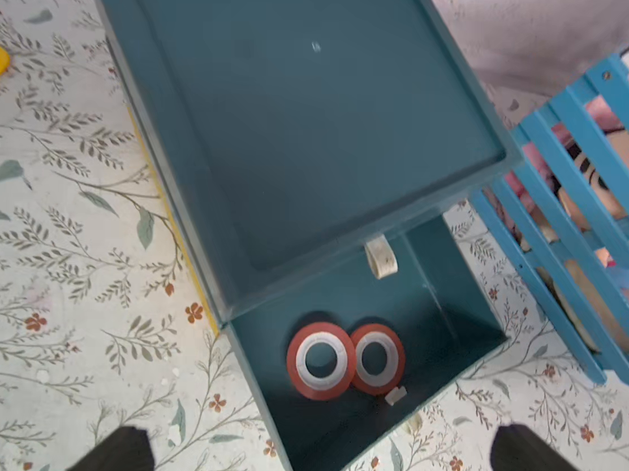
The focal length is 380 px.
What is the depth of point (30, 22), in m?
0.391
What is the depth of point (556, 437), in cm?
42.4
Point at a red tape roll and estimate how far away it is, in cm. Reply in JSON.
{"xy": [318, 334], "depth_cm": 33.7}
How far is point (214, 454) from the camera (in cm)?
32.8
